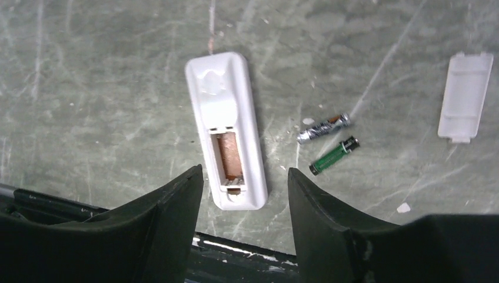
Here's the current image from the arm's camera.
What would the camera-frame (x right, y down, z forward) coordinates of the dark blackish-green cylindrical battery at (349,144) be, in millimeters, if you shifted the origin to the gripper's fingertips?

(80, -15, 49)

